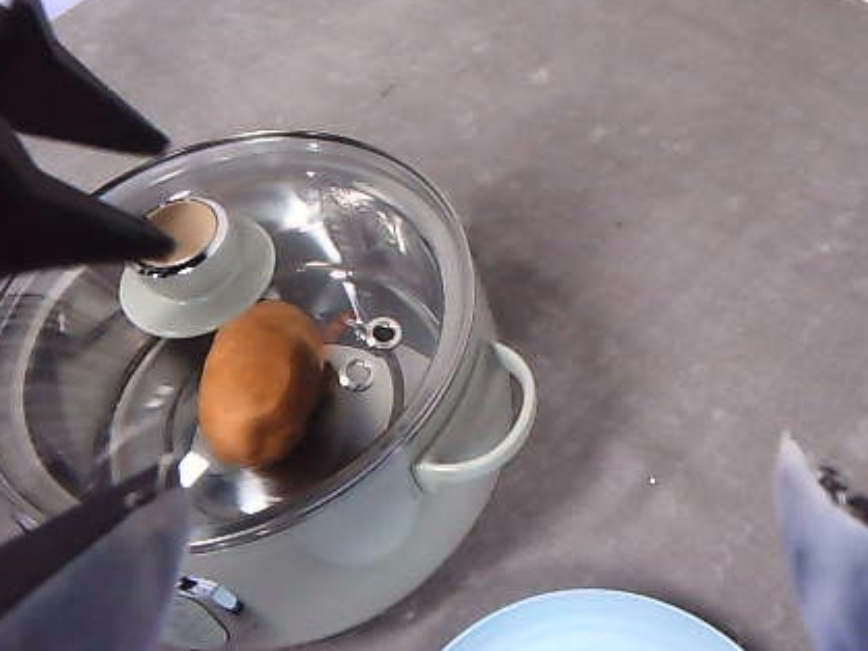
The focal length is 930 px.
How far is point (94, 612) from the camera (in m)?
0.097
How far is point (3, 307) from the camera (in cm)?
45.4
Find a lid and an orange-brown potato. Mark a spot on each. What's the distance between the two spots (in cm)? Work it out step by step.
Lid: at (83, 399), depth ≈ 49.0 cm
Orange-brown potato: at (262, 382), depth ≈ 45.9 cm
Offset across the image ≈ 10.1 cm
Depth offset = 49.0 − 45.9 = 3.1 cm
Straight-line distance = √(offset across the image² + depth offset²) = √(10.1² + 3.1²) = 10.6 cm
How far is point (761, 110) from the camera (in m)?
0.663
